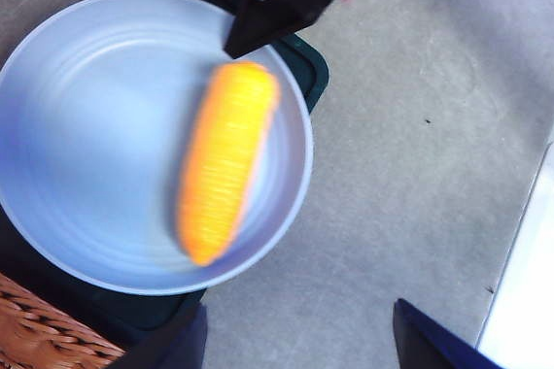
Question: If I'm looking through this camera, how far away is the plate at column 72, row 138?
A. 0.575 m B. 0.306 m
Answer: B.

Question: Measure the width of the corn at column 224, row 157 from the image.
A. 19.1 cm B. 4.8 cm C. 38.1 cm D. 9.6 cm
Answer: B.

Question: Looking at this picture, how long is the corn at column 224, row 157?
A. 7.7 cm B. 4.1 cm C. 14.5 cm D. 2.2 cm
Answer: C.

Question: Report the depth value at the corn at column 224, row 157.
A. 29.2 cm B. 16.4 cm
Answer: A.

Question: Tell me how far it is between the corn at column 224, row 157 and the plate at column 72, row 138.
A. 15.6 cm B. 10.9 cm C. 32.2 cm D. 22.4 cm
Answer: B.

